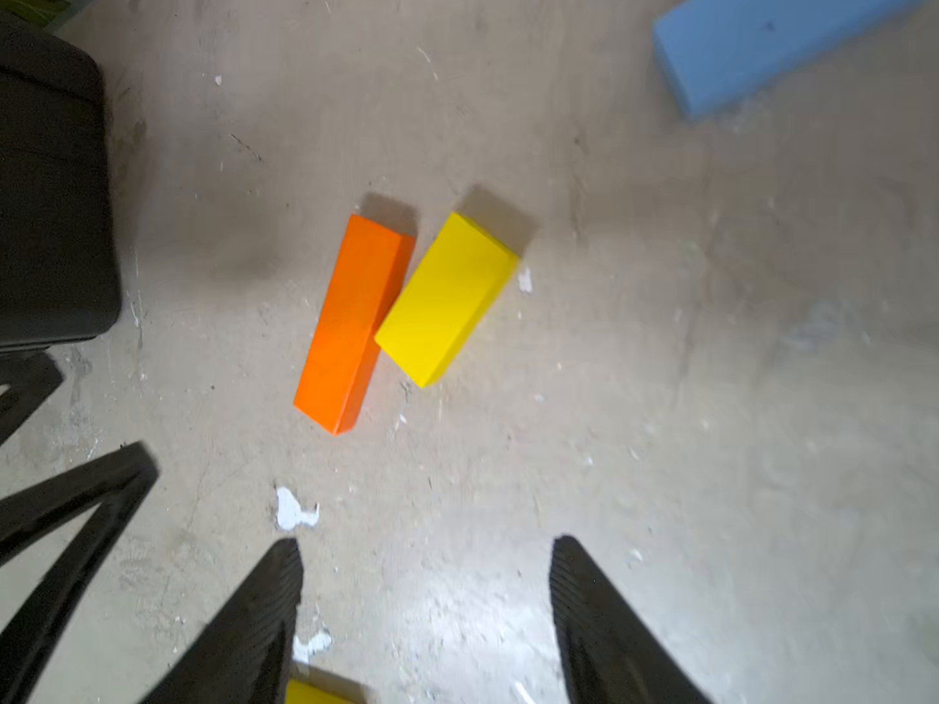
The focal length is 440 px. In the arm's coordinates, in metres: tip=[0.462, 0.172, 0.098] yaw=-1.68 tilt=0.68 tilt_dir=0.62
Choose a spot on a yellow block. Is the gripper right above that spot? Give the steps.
Yellow block: pixel (464, 271)
Where the gripper would land: (527, 459)
Gap right in the image ≈ -0.019 m
Gap up in the image ≈ 0.068 m
Image right, in the arm's axes = (cos(yaw), sin(yaw)) = (cos(-1.68), sin(-1.68)) = (-0.109, -0.994)
Image up, in the arm's axes = (-sin(yaw), cos(yaw)) = (0.994, -0.109)
Move = gap right × image right + gap up × image up = -0.019 × (-0.109, -0.994) + 0.068 × (0.994, -0.109) = (0.070, 0.011) m
Goal = tip + move = (0.462, 0.172) + (0.070, 0.011) = (0.532, 0.183) m
Length of the move = √(0.070² + 0.011²) = 0.071 m
Lined up (within 0.02 m)? 0.071 ≥ 0.02, so no
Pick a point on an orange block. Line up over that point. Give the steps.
Orange block: pixel (374, 254)
Where the gripper would land: (527, 459)
Gap right in the image ≈ -0.061 m
Gap up in the image ≈ 0.077 m
Image right, in the arm's axes = (cos(yaw), sin(yaw)) = (cos(-1.68), sin(-1.68)) = (-0.109, -0.994)
Image up, in the arm's axes = (-sin(yaw), cos(yaw)) = (0.994, -0.109)
Move = gap right × image right + gap up × image up = -0.061 × (-0.109, -0.994) + 0.077 × (0.994, -0.109) = (0.083, 0.052) m
Goal = tip + move = (0.462, 0.172) + (0.083, 0.052) = (0.545, 0.224) m
Length of the move = √(0.083² + 0.052²) = 0.098 m
Lined up already (within 0.02 m)? 0.098 ≥ 0.02, so no
